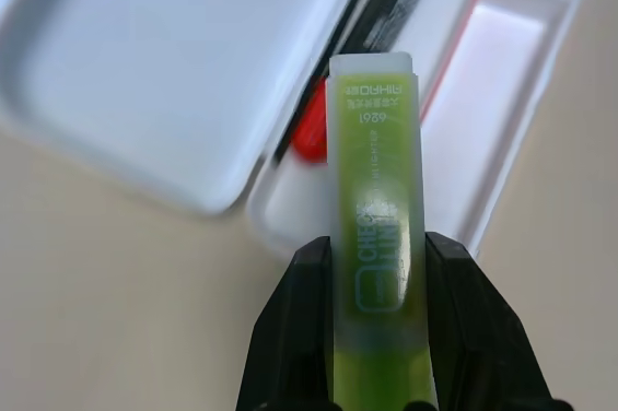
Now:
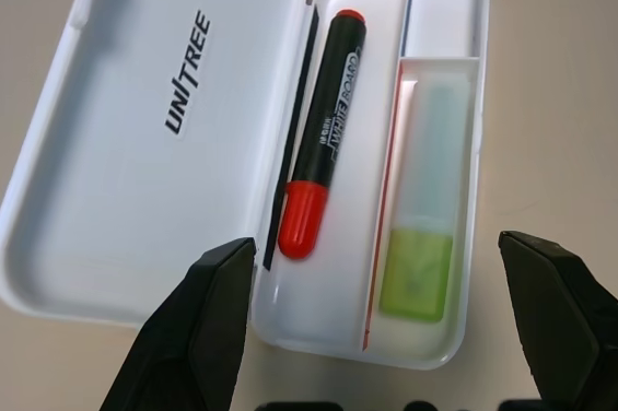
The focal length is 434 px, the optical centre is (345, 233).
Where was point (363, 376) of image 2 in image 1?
hidden
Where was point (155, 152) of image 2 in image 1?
out of view
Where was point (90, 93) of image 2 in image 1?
out of view
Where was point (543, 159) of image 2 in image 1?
[601, 129]
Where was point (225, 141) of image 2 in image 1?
[265, 12]
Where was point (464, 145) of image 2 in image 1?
[520, 91]
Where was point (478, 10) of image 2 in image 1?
out of view
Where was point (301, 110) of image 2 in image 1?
[356, 5]
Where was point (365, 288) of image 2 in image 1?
hidden
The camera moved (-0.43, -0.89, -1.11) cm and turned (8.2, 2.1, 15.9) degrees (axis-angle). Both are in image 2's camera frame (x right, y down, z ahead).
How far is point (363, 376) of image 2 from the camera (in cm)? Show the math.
Same point in image 1: hidden, so can't triangulate
Depth ≈ 17.1 cm
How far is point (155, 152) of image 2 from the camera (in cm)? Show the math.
Same point in image 1: out of view, so can't triangulate
Depth ≈ 15.2 cm
